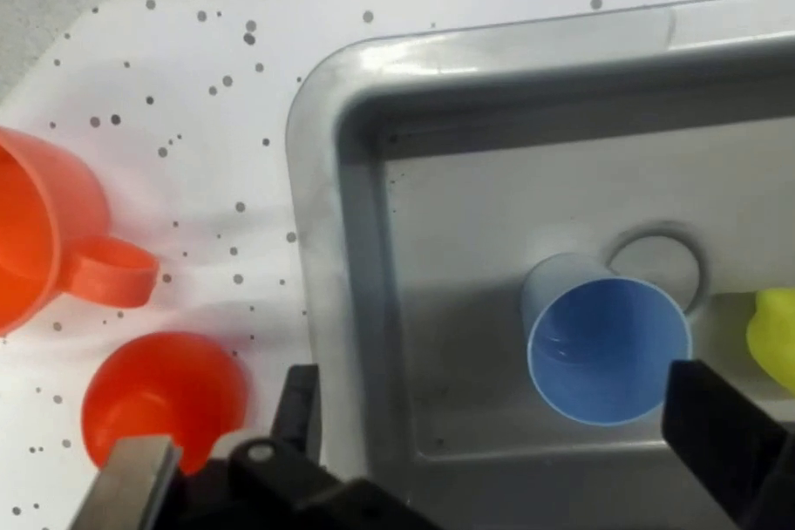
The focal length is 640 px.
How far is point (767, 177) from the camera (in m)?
0.237
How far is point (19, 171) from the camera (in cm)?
19.5
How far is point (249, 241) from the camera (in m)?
0.200
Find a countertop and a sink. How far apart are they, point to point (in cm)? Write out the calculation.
Countertop: pixel (204, 171), depth: about 19.6 cm
Sink: pixel (319, 253), depth: about 19.5 cm
Difference in the image plane: about 4.3 cm
Depth difference = 19.6 - 19.5 = 0.1 cm
Total distance = sqrt(difference in the image plane^2 + depth difference^2) = sqrt(4.3^2 + 0.1^2) = 4.3 cm
